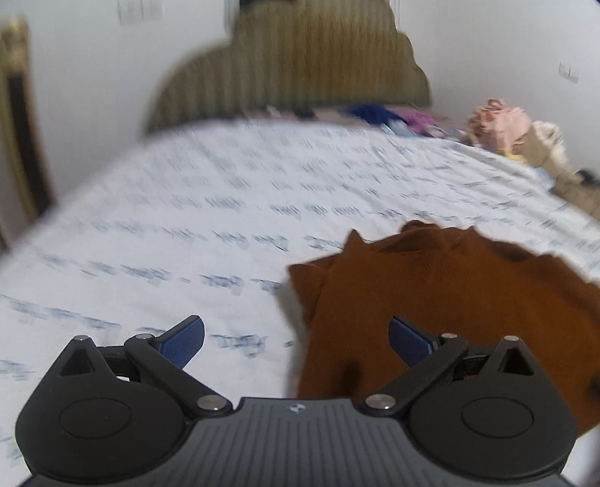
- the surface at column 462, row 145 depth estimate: 678 millimeters
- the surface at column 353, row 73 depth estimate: 1415 millimeters
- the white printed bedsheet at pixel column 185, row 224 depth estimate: 319 millimeters
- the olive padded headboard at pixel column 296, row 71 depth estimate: 1199 millimeters
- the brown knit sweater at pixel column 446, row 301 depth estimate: 229 millimeters
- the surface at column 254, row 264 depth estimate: 283 millimeters
